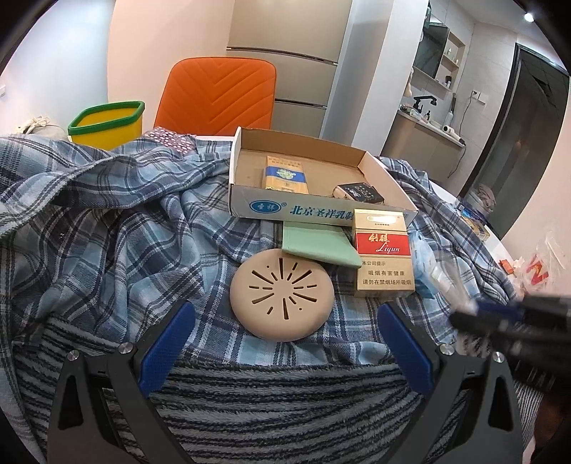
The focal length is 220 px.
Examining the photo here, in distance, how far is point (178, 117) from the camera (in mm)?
533

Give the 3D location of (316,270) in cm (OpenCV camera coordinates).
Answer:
(2.6, 2.6, 17.6)

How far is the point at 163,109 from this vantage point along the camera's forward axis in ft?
1.675

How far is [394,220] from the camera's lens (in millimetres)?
203

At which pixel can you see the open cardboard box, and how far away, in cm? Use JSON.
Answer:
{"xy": [296, 210], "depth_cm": 22.4}

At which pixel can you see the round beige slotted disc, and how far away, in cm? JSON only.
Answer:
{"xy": [282, 292], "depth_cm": 16.3}

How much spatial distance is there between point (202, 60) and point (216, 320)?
2.239 feet

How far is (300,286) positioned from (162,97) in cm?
69.6

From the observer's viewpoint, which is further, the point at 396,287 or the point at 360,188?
the point at 360,188

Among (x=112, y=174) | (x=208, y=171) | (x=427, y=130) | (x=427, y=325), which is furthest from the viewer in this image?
(x=427, y=130)

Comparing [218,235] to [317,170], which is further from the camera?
[317,170]

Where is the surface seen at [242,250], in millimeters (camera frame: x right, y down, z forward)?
(-39, 11, 201)

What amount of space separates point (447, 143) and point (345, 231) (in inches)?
65.67

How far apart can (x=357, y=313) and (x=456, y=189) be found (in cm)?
205.9

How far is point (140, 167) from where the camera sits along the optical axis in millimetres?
204

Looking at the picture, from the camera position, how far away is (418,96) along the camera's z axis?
1.254 meters

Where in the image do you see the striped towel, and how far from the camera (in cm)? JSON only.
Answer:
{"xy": [278, 400], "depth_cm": 9.0}

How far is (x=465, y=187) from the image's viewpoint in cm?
143.7

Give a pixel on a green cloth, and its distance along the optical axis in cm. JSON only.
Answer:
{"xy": [317, 243], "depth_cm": 19.2}

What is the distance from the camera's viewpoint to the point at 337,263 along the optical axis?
0.581ft

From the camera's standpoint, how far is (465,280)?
229mm
